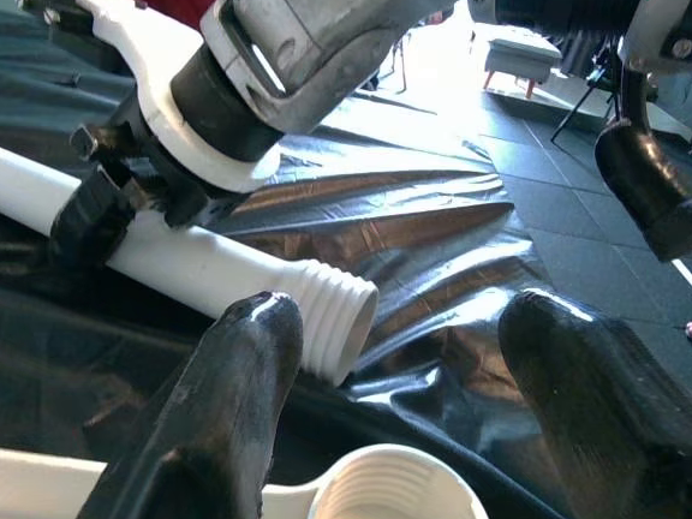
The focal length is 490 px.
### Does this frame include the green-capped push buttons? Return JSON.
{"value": false}

### Give the 3D distance separating pixel [577, 27] and pixel [323, 67]. I need it in mm. Return JSON.
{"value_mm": 78}

### Where in the image do you see the open threaded socket, and how far from the camera (in mm)? Return JSON.
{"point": [391, 501], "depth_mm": 162}

### How far away does pixel [592, 457] sit from the point where this was shot in mm? Return JSON.
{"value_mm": 67}

